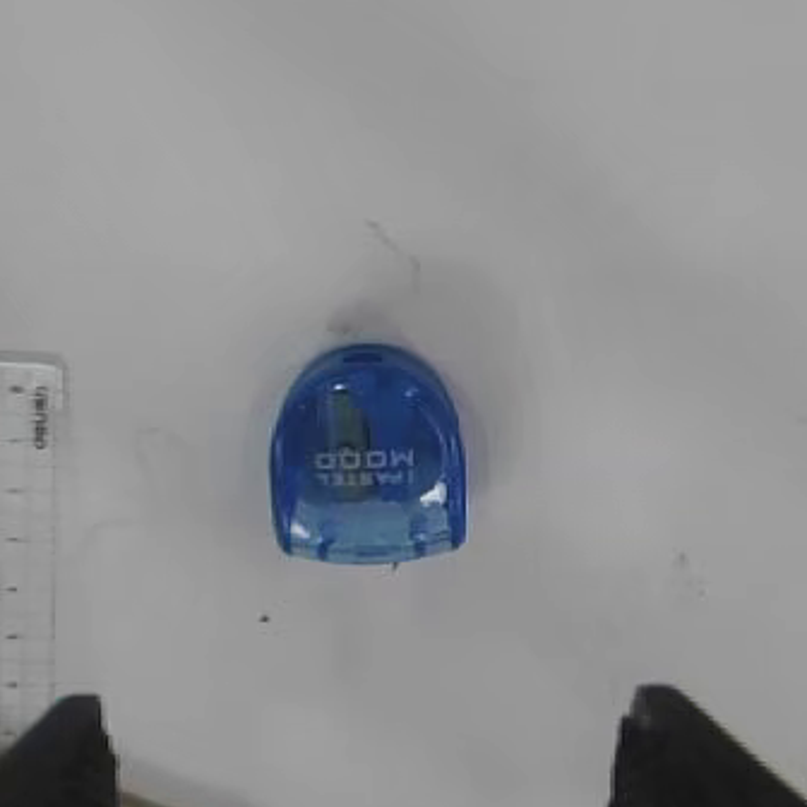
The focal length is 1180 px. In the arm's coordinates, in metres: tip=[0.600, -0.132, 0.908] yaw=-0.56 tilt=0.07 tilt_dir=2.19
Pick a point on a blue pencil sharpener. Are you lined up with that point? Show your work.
Blue pencil sharpener: at (366, 438)
Where the gripper would land: (383, 410)
Offset right in the image ≈ -0.003 m
Offset up in the image ≈ -0.005 m
Image right, in the arm's axes = (cos(yaw), sin(yaw)) = (cos(-0.56), sin(-0.56)) = (0.847, -0.531)
Image up, in the arm's axes = (-sin(yaw), cos(yaw)) = (0.531, 0.847)
Move = offset right * image right + offset up * image up = -0.003 * (0.847, -0.531) + (-0.005) * (0.531, 0.847) = (-0.005, -0.003) m
Goal = tip + move = (0.600, -0.132) + (-0.005, -0.003) = (0.595, -0.135) m
Length of the move = sqrt((-0.005)^2 + (-0.003)^2) = 0.006 m
Lined up (within 0.02 m)? 0.006 < 0.02, so yes
